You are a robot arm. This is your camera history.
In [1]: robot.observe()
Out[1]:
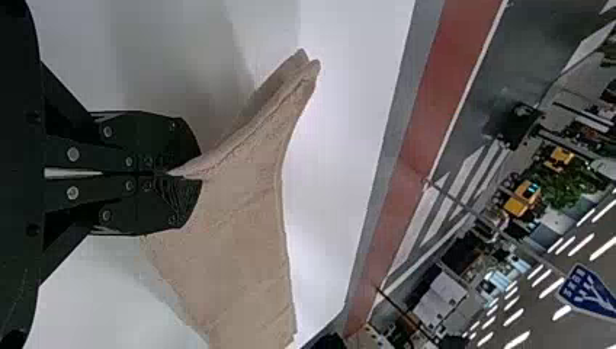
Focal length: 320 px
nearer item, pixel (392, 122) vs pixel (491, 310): pixel (392, 122)
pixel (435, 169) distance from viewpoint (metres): 3.66
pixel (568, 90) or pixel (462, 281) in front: pixel (568, 90)
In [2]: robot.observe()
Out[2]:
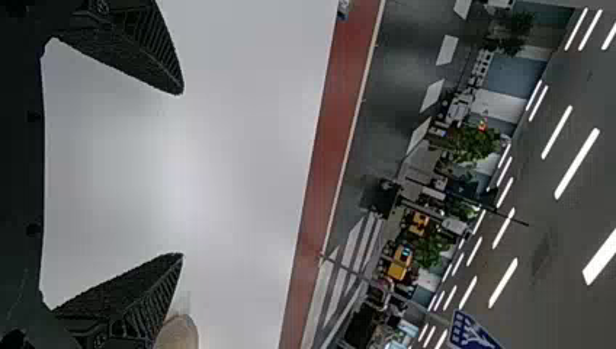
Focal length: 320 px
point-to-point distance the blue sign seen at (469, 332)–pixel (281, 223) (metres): 3.25
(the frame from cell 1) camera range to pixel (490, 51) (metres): 2.76
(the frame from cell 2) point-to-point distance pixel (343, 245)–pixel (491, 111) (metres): 11.65
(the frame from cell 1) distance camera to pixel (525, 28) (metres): 2.98
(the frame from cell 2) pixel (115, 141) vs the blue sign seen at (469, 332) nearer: pixel (115, 141)
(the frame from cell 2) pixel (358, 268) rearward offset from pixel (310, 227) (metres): 3.08
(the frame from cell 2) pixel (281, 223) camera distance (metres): 0.53
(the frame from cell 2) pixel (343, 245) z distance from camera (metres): 4.58
